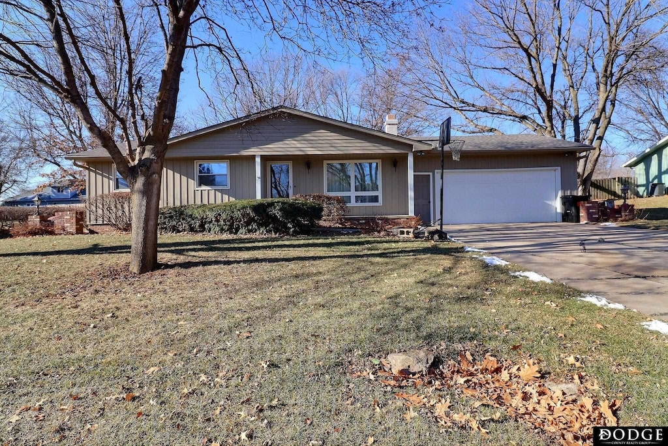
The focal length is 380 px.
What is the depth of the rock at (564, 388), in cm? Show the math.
Edge pixels: (546, 386), (578, 388)
Real span: about 22.4 cm
Span in pixels = sqrt((578 - 546)^2 + (388 - 386)^2) = 32 px
Depth = focal length * real span / span in pixels = 380 * 22.4 / 32 = 266.0 cm
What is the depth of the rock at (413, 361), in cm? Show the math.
Edge pixels: (386, 359), (433, 359)
Real span: about 38.0 cm
Span in pixels = 433 - 386 = 47 px
Depth = focal length * real span / span in pixels = 380 * 38.0 / 47 = 307.2 cm
